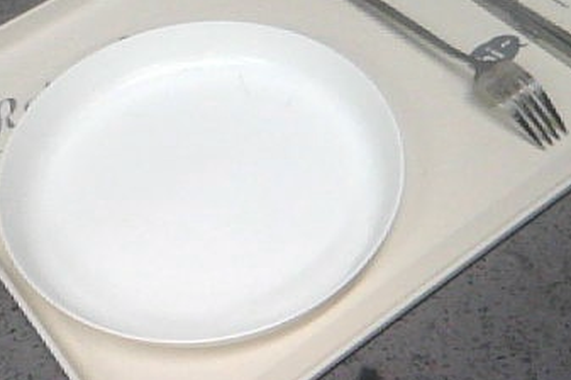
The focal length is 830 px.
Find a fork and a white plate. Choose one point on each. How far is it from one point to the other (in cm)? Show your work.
Fork: pixel (504, 87), depth ~ 38.4 cm
White plate: pixel (202, 180), depth ~ 38.8 cm
Gap in the image plane ~ 14.5 cm
Depth gap = 38.8 - 38.4 = 0.4 cm
Distance = sqrt(gap in the image plane**2 + depth gap**2) = sqrt(14.5**2 + 0.4**2) = 14.5 cm
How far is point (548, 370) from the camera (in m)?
0.325
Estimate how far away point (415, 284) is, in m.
0.348
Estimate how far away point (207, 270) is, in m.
0.361
